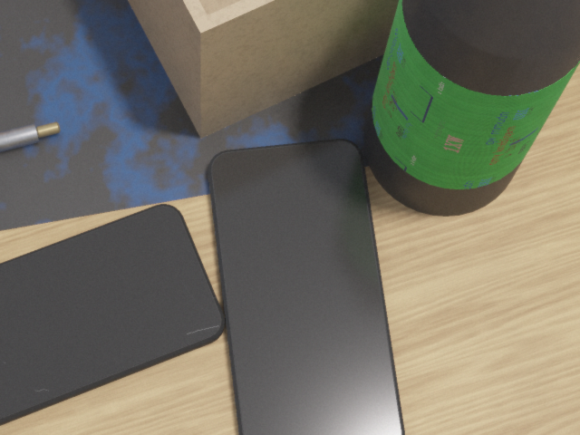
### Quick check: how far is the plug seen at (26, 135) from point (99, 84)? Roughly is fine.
4 cm

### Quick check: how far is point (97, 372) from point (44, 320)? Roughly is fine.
3 cm

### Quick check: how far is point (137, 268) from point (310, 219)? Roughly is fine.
8 cm

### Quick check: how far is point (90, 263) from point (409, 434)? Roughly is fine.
16 cm

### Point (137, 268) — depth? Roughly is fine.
Its depth is about 71 cm.

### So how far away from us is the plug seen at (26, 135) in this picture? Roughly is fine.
Approximately 72 cm.

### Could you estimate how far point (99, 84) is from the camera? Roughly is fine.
Depth: 74 cm.

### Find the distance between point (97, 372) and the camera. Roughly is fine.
Roughly 69 cm.

